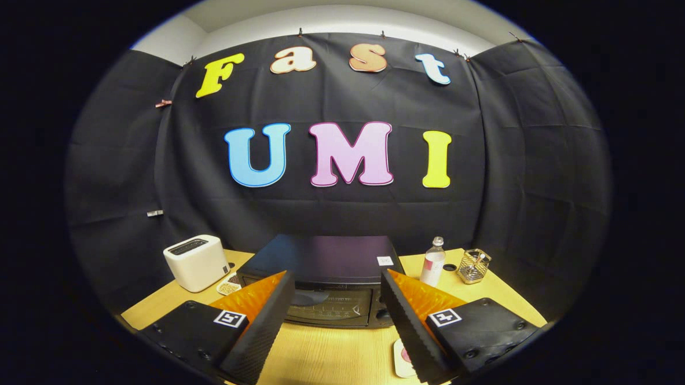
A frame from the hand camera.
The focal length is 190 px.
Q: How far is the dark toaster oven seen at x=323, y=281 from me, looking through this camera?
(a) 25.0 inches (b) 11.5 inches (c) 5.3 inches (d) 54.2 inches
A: b
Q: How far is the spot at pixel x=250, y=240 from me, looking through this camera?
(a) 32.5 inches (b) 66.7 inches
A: a
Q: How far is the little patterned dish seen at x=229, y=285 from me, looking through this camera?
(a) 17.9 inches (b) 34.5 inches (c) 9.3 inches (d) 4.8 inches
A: a
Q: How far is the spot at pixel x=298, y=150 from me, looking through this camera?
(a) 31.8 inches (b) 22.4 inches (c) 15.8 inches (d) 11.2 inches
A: a
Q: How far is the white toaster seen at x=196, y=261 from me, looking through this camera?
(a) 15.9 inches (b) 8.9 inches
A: a
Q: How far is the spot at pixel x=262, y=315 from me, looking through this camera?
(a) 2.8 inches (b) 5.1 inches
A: a
